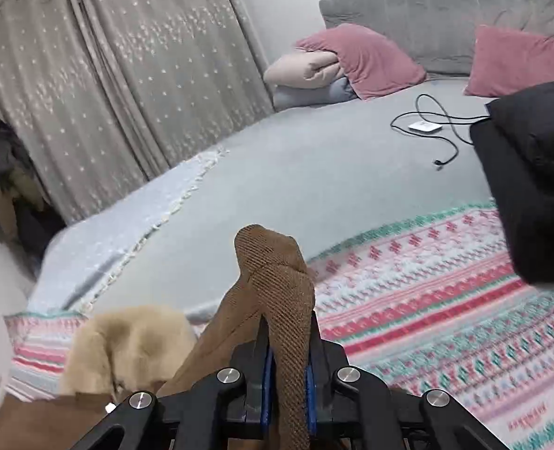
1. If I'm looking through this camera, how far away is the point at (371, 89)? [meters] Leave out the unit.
1.264
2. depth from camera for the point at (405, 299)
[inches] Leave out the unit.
11.5
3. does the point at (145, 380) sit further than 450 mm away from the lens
Nope.
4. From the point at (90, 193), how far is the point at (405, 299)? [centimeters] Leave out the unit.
239.6
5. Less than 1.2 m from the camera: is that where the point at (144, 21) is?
Nope.
